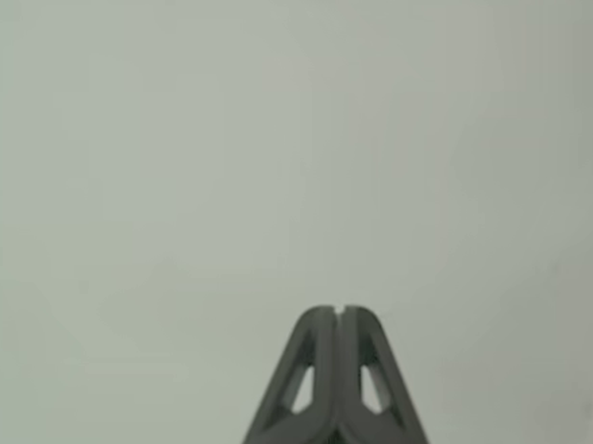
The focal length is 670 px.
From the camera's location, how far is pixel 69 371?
750 mm

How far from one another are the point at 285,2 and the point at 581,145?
0.313 metres

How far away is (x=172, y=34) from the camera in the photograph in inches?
23.41

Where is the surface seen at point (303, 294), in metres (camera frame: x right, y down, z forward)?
(0.005, 0.079, 0.706)

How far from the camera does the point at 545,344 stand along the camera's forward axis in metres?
0.736

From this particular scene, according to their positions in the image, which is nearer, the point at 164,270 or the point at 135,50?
the point at 135,50

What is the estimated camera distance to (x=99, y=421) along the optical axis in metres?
0.779

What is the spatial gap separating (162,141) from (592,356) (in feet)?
1.770

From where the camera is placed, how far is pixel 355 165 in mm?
646

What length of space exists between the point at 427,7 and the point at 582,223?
0.909ft

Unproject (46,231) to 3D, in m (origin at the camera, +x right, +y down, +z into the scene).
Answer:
(-0.250, 0.011, 0.675)

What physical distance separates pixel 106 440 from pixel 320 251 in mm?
364

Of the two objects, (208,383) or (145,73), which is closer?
(145,73)

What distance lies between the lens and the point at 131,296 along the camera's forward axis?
0.706 m

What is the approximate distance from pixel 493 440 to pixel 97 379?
1.598ft

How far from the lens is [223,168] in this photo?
0.647 meters

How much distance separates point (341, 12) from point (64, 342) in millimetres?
454

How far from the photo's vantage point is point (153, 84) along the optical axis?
61.3 centimetres

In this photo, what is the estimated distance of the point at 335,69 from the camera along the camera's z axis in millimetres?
607

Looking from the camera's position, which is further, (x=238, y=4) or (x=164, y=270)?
(x=164, y=270)

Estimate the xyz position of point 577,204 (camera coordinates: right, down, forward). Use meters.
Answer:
(0.287, -0.019, 0.662)
